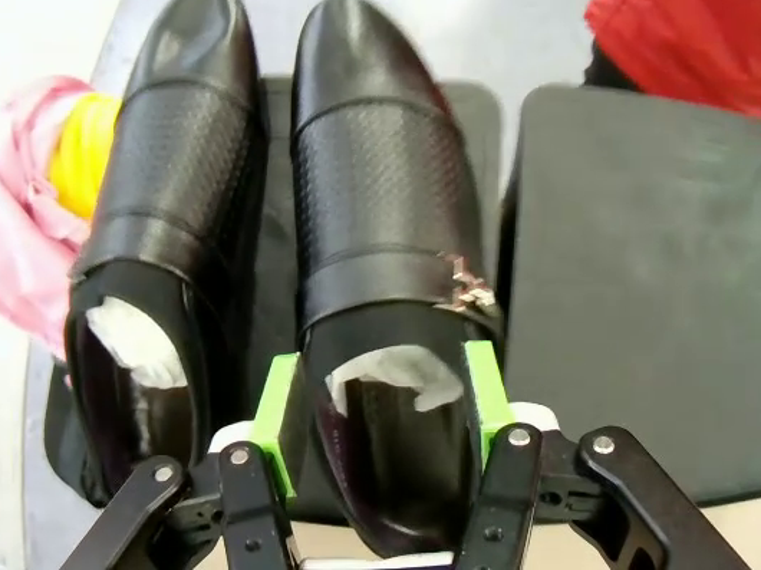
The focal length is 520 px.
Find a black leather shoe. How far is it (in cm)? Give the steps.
Position in the image: (385, 190)
Edges: (300, 286), (481, 258)
Apparent size = sqrt((481 - 300)^2 + (286 - 258)^2) = 183 px
Physical size ≈ 7.4 cm
Distance from the camera = focal length * physical size / apparent size = 520 * 7.4 / 183 = 21.0 cm
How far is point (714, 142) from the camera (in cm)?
26.4
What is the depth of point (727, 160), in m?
0.26
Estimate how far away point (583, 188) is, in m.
0.27
